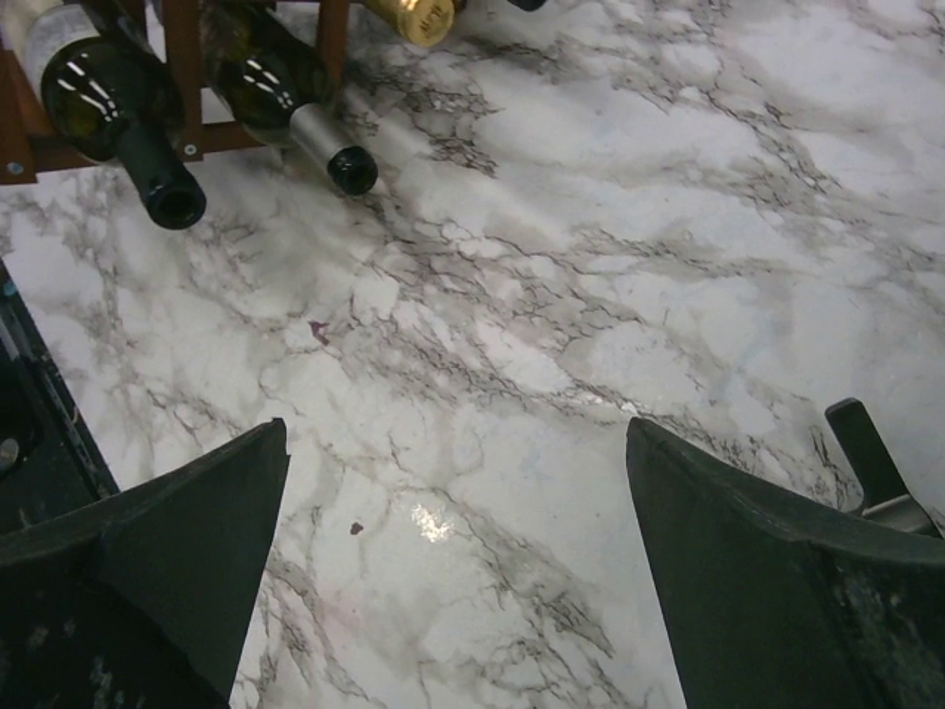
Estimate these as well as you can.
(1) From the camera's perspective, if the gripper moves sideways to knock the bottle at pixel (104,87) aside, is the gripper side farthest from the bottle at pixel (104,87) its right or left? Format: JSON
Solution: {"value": "right"}
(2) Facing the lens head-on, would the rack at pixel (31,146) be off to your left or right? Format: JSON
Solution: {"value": "right"}
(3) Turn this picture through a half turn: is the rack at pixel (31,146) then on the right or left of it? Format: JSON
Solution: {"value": "right"}
